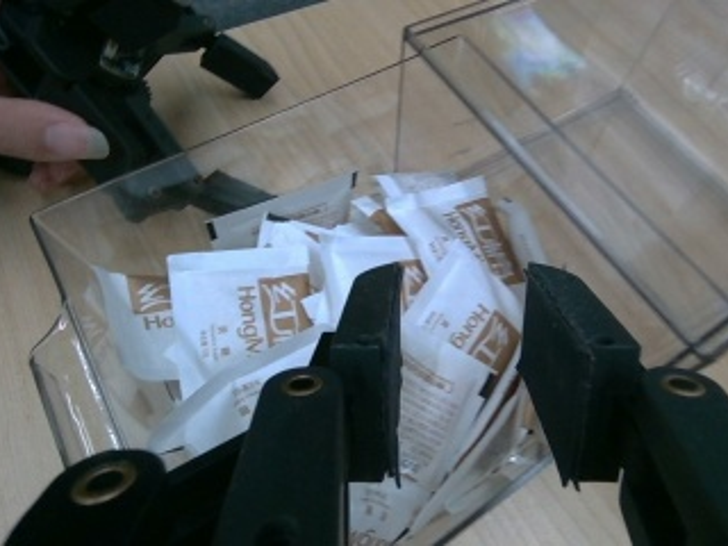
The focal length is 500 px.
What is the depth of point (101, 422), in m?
0.129
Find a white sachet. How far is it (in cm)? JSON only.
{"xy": [240, 290], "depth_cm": 17.9}
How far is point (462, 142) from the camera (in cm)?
20.7
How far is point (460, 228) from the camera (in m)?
0.210
